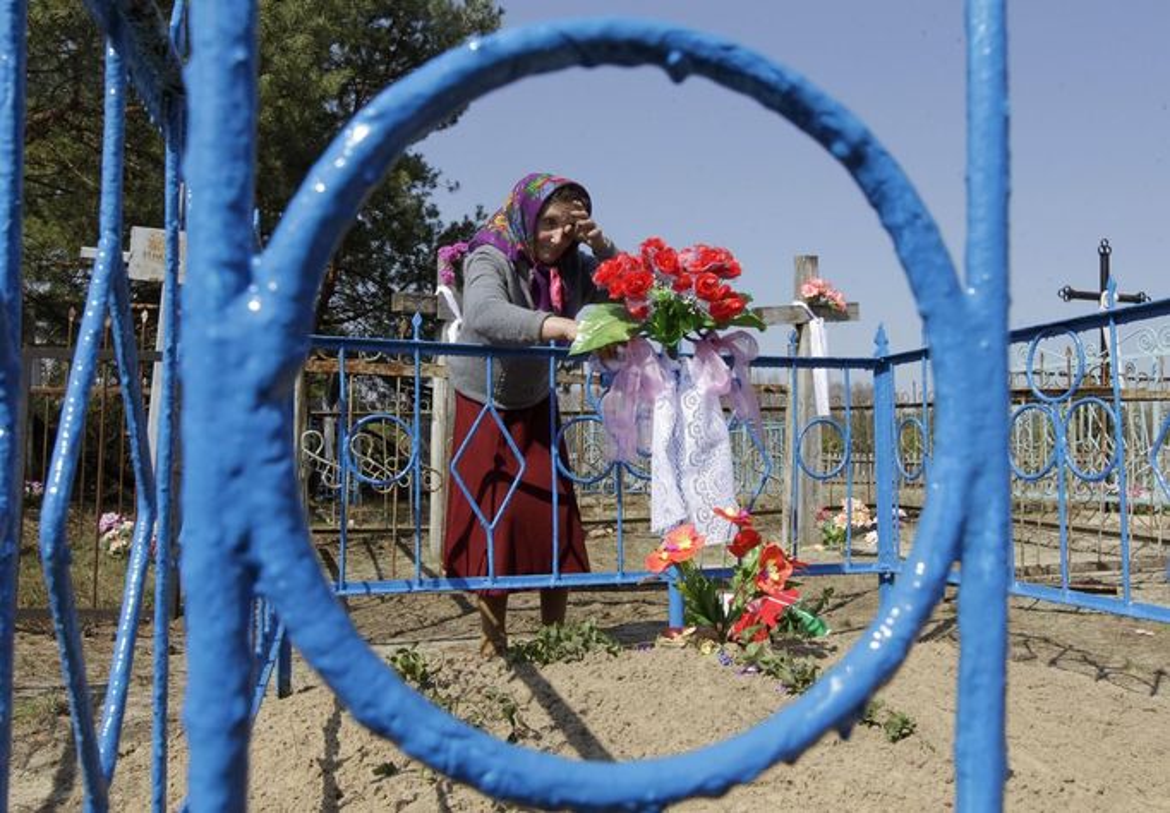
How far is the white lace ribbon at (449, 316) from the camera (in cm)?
507.4
